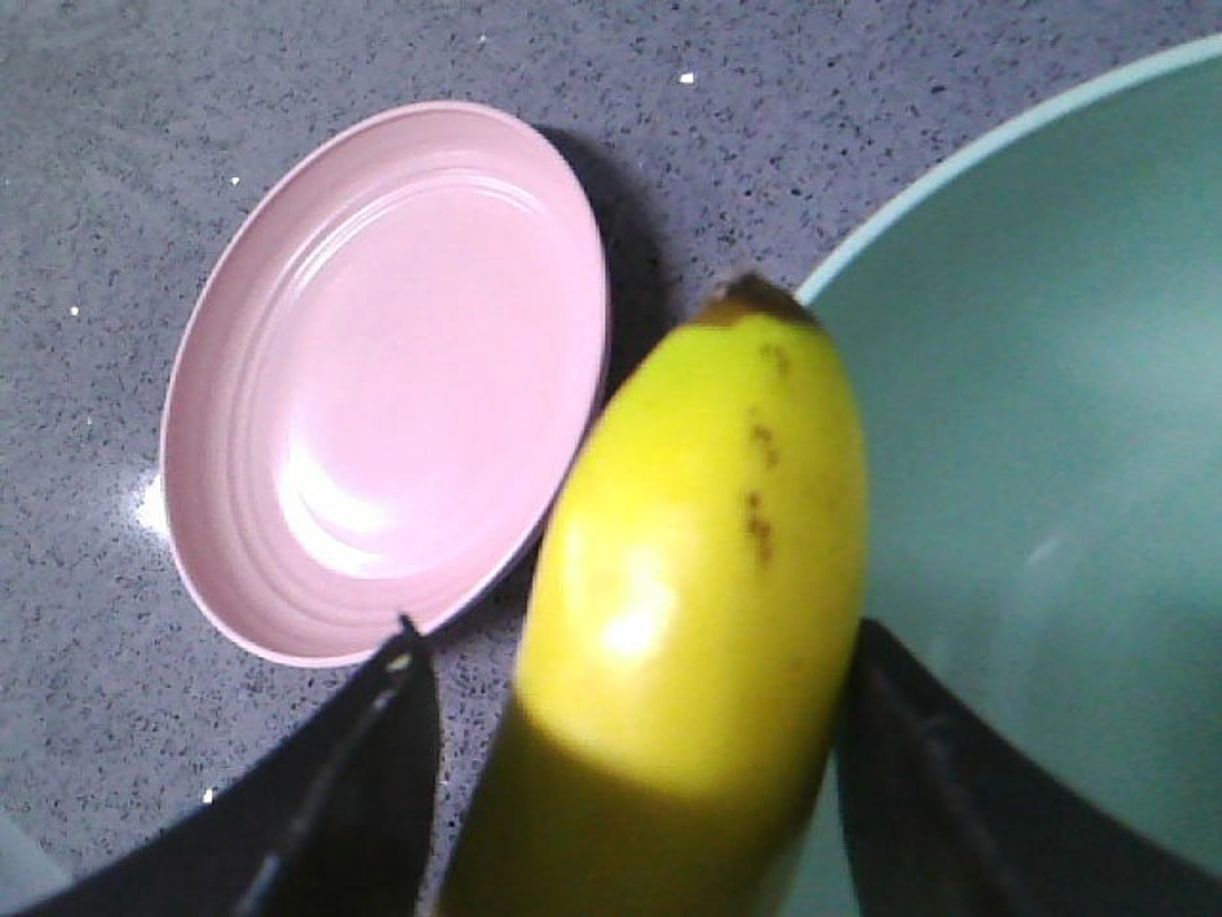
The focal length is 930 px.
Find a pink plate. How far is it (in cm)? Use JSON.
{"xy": [388, 377], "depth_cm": 33.9}
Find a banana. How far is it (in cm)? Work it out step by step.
Position in the image: (652, 778)
Edge pixels: (536, 577), (846, 667)
Size in the image = √((846 − 536)² + (667 − 577)²) = 323 px
Physical size ≈ 3.4 cm
Depth = focal length × physical size ÷ size in the image = 930 × 3.4 ÷ 323 = 9.8 cm
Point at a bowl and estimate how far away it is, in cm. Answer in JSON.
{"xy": [1024, 310], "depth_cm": 18.0}
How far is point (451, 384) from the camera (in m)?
0.322
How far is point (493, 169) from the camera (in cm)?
32.7
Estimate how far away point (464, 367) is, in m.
0.320
